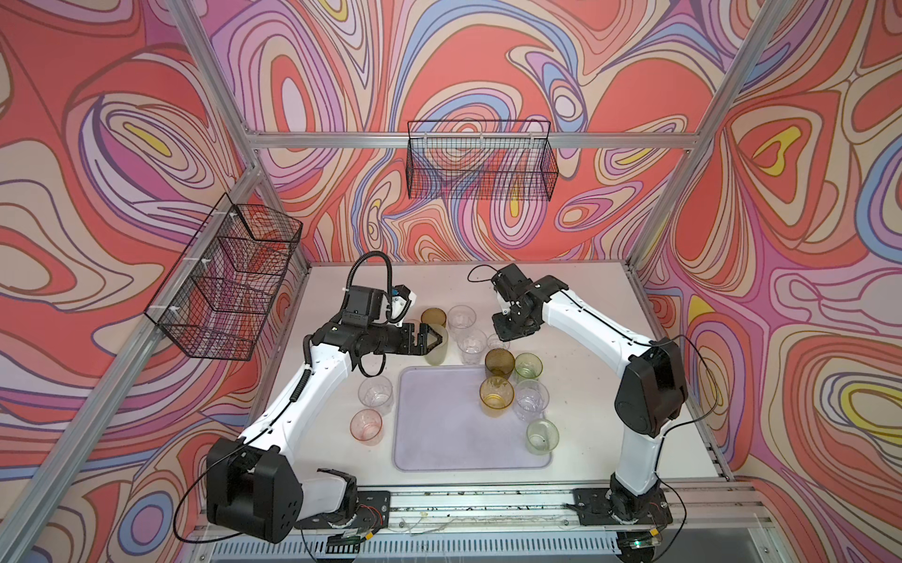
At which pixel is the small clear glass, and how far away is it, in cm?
(509, 435), 85.9 cm
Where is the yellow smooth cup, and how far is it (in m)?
(496, 393), 0.916 m
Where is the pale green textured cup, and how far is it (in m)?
(542, 434), 0.847 m
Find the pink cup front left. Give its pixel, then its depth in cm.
(366, 425), 86.0 cm
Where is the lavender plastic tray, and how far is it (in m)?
(441, 422), 0.870 m
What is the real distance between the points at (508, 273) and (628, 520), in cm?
53.9
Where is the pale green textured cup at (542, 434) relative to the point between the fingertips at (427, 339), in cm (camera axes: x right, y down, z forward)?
28.1, 24.0, 4.4
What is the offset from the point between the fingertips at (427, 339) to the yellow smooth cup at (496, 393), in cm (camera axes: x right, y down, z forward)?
17.5, 15.9, 11.3
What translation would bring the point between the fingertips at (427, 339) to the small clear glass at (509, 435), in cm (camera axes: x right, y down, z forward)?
20.2, 24.6, 5.6
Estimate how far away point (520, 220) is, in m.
1.140
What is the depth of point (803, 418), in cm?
66.1
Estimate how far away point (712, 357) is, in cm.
89.1
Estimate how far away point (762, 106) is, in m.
0.742
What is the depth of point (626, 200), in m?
1.087
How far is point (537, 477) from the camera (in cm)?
79.6
